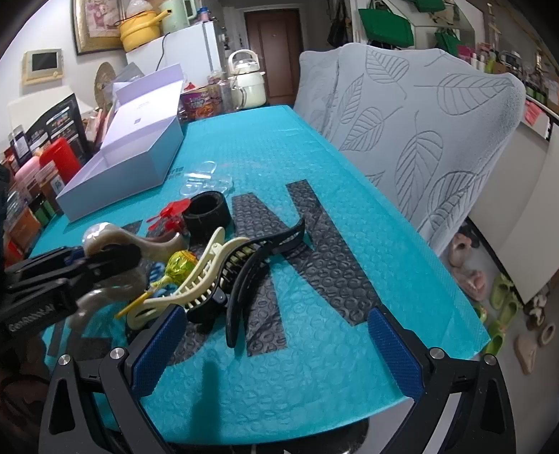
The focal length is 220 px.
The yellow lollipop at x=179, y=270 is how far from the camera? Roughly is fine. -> Approx. 14 cm.
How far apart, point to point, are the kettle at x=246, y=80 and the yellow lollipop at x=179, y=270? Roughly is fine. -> Approx. 58 cm.
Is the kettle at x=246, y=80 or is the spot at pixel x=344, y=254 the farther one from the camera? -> The kettle at x=246, y=80.
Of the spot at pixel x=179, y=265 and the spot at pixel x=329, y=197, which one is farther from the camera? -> The spot at pixel x=329, y=197.
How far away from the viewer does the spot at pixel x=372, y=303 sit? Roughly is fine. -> Approx. 12 cm.
